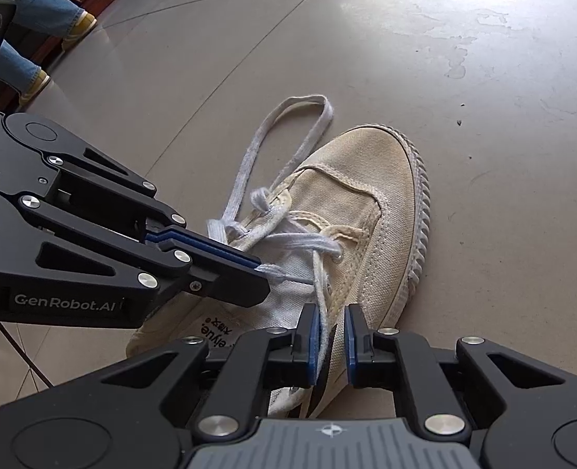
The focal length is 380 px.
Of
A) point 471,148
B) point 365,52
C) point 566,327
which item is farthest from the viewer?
point 365,52

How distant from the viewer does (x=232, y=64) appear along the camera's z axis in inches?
16.90

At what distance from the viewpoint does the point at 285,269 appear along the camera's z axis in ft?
0.588

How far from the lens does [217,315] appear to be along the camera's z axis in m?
0.175

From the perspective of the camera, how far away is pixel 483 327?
0.170 metres

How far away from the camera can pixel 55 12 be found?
1155 mm

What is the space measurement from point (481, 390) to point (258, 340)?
0.172 feet

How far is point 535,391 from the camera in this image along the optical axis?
0.058 metres

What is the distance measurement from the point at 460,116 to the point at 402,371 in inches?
8.47

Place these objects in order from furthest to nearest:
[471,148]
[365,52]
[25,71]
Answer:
[25,71] → [365,52] → [471,148]

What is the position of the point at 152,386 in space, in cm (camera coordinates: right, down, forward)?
(-2.7, 2.9, 6.9)

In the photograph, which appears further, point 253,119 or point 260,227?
point 253,119

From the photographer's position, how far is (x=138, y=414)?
5.9cm

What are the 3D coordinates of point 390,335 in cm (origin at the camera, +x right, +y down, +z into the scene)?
(2.6, 2.6, 9.7)

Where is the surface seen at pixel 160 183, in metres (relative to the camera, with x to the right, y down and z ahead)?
(-0.130, -0.050, 0.377)

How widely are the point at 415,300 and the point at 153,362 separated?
0.490 ft

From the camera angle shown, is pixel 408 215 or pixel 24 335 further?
pixel 24 335

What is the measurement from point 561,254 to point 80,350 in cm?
38.8

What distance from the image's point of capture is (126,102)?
548mm

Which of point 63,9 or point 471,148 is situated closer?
point 471,148

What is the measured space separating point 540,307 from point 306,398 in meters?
0.119

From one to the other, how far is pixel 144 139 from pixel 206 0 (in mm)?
380

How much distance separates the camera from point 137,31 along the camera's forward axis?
0.777 metres
